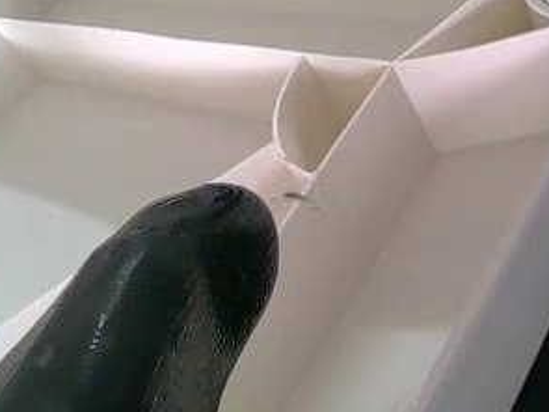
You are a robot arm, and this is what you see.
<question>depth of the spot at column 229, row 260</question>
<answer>8.7 centimeters</answer>
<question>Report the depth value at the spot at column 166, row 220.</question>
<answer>8.3 centimeters</answer>
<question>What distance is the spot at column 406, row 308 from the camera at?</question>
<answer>16.9 centimeters</answer>
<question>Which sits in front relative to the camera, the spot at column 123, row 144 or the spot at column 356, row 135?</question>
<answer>the spot at column 356, row 135</answer>
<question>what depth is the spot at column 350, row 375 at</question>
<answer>16.7 centimeters</answer>
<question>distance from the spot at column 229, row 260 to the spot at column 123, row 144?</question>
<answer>18.2 centimeters</answer>
